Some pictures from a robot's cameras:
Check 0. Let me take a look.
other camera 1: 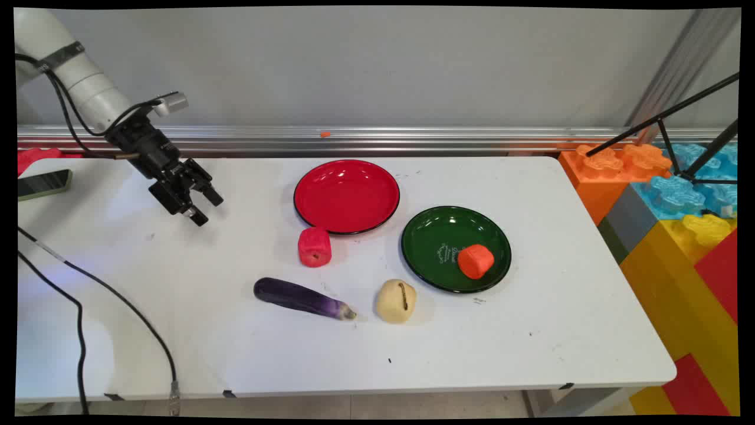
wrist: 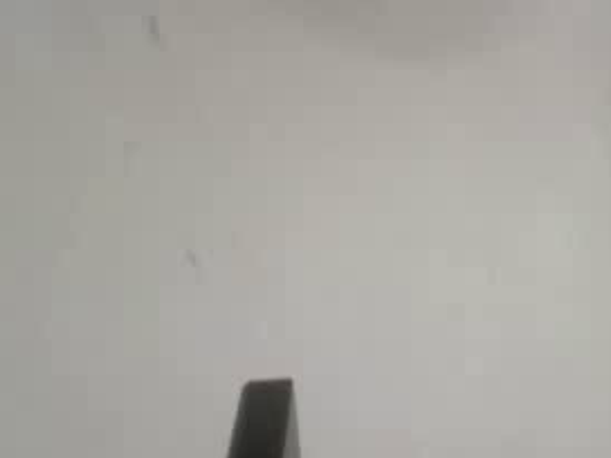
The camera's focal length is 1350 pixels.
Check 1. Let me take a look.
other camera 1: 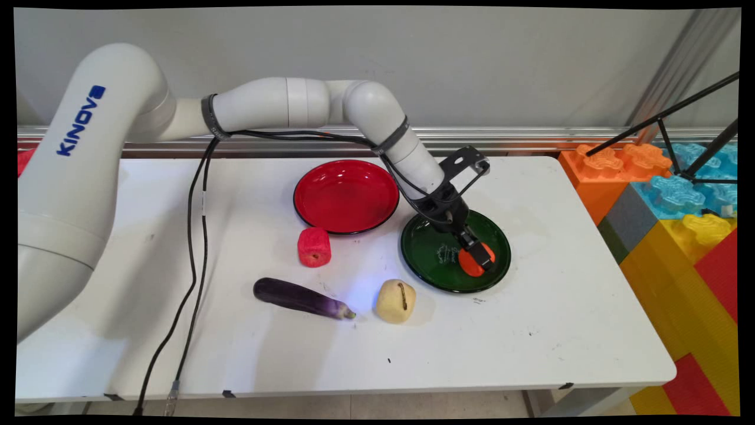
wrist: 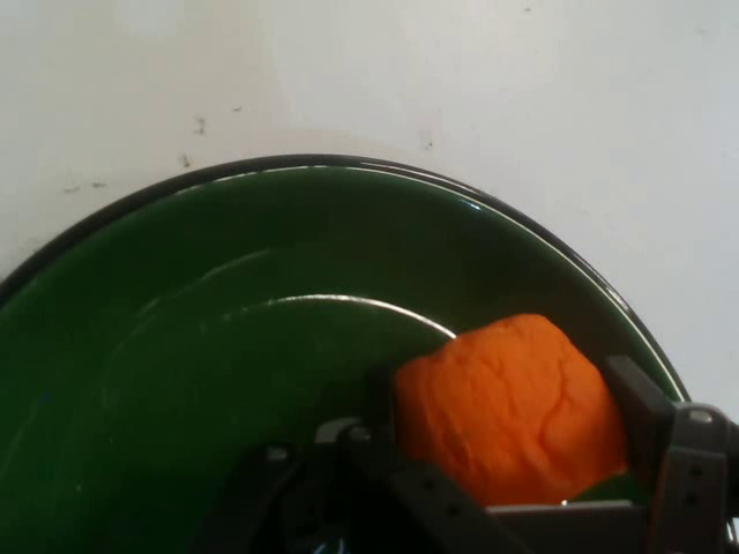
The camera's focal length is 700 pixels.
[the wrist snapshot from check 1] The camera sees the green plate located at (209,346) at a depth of 20.5 cm.
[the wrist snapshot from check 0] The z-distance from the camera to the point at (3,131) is 27.0 cm.
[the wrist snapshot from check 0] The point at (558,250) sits 30.8 cm from the camera.
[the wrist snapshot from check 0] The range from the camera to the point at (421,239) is 29.6 cm.
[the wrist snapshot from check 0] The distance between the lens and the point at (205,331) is 27.4 cm.
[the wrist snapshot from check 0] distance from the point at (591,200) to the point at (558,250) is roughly 1.6 cm
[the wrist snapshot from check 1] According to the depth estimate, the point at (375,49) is 25.5 cm from the camera.
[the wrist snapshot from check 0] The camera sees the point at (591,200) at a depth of 31.5 cm.
